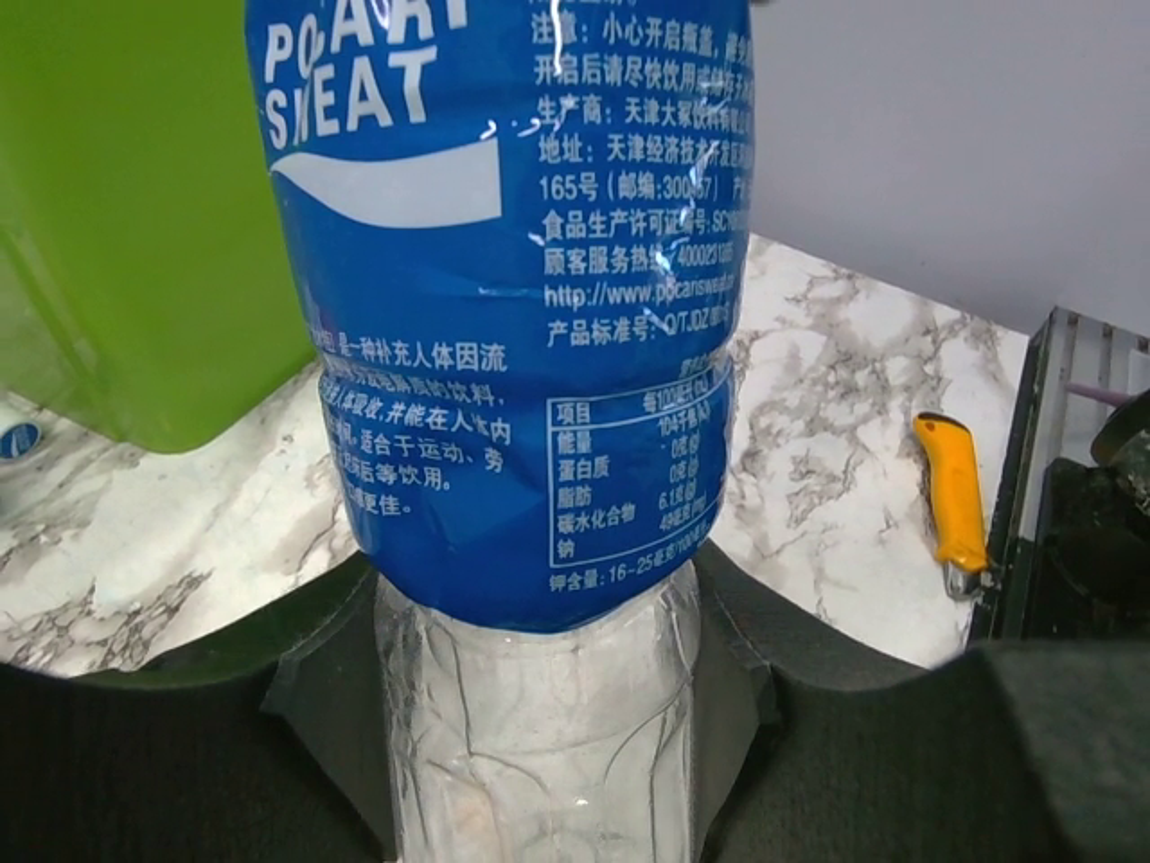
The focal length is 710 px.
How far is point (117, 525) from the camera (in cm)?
39.5
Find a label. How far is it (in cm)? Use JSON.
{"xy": [513, 180], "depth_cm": 7.1}
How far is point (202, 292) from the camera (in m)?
0.390
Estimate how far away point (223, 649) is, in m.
0.078
